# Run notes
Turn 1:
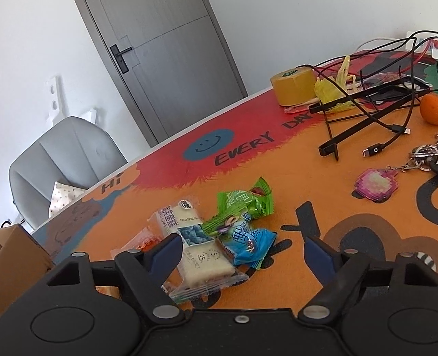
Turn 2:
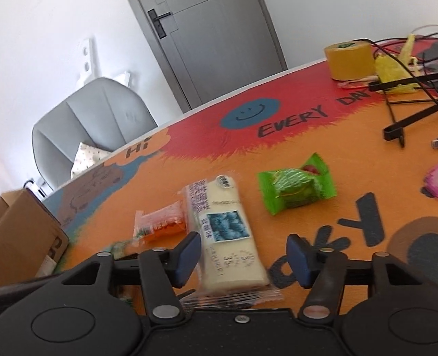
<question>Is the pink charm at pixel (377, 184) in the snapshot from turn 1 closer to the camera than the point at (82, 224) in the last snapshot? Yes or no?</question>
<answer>Yes</answer>
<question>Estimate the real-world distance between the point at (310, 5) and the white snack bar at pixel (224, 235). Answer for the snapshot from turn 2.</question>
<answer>About 127.4 cm</answer>
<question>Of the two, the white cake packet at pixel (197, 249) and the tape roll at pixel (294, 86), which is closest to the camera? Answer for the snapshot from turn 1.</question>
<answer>The white cake packet</answer>
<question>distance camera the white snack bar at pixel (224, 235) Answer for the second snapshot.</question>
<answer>About 17.0 cm</answer>
